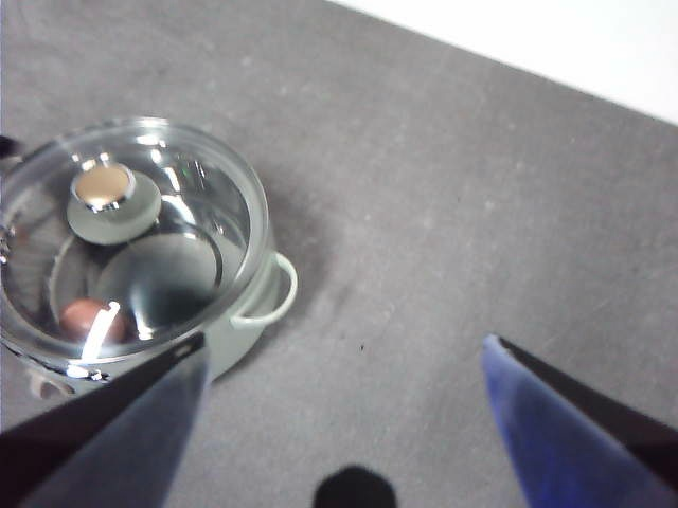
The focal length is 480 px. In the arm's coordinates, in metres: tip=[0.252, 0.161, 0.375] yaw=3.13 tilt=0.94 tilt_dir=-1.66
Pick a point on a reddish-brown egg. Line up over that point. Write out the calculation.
Reddish-brown egg: at (90, 319)
Going straight down, the gripper lands at: (301, 492)
Gap right in the image ≈ -0.193 m
Gap up in the image ≈ 0.125 m
Image right, in the arm's axes = (cos(yaw), sin(yaw)) = (cos(3.13), sin(3.13)) = (-1.000, 0.012)
Image up, in the arm's axes = (-sin(yaw), cos(yaw)) = (-0.012, -1.000)
Move = gap right · image right + gap up · image up = -0.193 · (-1.000, 0.012) + 0.125 · (-0.012, -1.000) = (0.192, -0.127) m
Target = tip + move = (0.252, 0.161) + (0.192, -0.127) = (0.444, 0.034) m
Distance to move = √(0.192² + (-0.127)²) = 0.230 m
Lined up to begin with (within 0.02 m)? 0.230 ≥ 0.02, so no
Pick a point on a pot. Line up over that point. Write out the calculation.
Pot: at (255, 311)
Going straight down, the gripper lands at: (301, 492)
Gap right in the image ≈ -0.050 m
Gap up in the image ≈ 0.125 m
Image right, in the arm's axes = (cos(yaw), sin(yaw)) = (cos(3.13), sin(3.13)) = (-1.000, 0.012)
Image up, in the arm's axes = (-sin(yaw), cos(yaw)) = (-0.012, -1.000)
Move = gap right · image right + gap up · image up = -0.050 · (-1.000, 0.012) + 0.125 · (-0.012, -1.000) = (0.049, -0.126) m
Target = tip + move = (0.252, 0.161) + (0.049, -0.126) = (0.301, 0.035) m
Distance to move = √(0.049² + (-0.126)²) = 0.135 m
Lined up to begin with (within 0.02 m)? 0.135 ≥ 0.02, so no
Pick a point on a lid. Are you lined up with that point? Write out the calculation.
Lid: at (202, 202)
Going straight down, the gripper lands at: (301, 492)
Gap right in the image ≈ -0.122 m
Gap up in the image ≈ 0.264 m
Image right, in the arm's axes = (cos(yaw), sin(yaw)) = (cos(3.13), sin(3.13)) = (-1.000, 0.012)
Image up, in the arm's axes = (-sin(yaw), cos(yaw)) = (-0.012, -1.000)
Move = gap right · image right + gap up · image up = -0.122 · (-1.000, 0.012) + 0.264 · (-0.012, -1.000) = (0.119, -0.265) m
Target = tip + move = (0.252, 0.161) + (0.119, -0.265) = (0.371, -0.104) m
Distance to move = √(0.119² + (-0.265)²) = 0.290 m
Lined up (within 0.02 m)? 0.290 ≥ 0.02, so no
